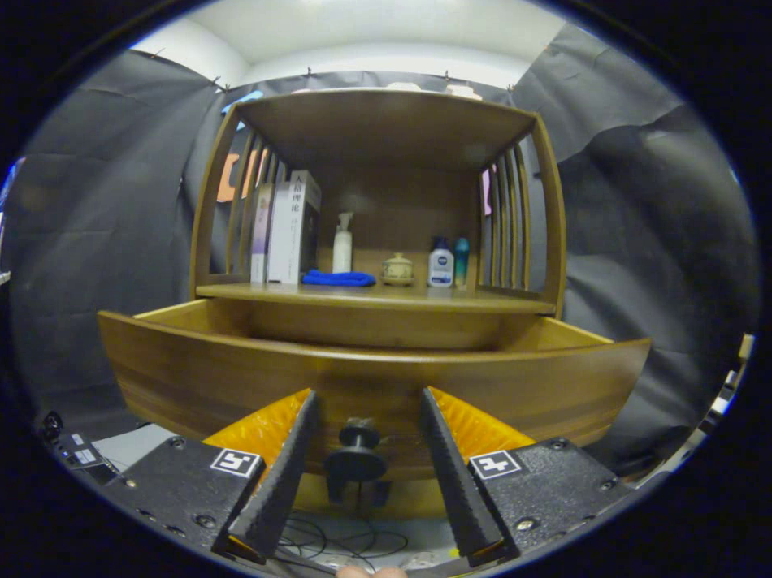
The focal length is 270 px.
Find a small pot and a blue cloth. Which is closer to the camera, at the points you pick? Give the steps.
Small pot: pixel (396, 276), depth ≈ 58.9 cm
Blue cloth: pixel (353, 278), depth ≈ 52.7 cm
Comparison: 52.7 < 58.9
Closer: blue cloth
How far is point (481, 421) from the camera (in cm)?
10.0
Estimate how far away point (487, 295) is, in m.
0.453
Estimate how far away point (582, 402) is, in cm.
14.4
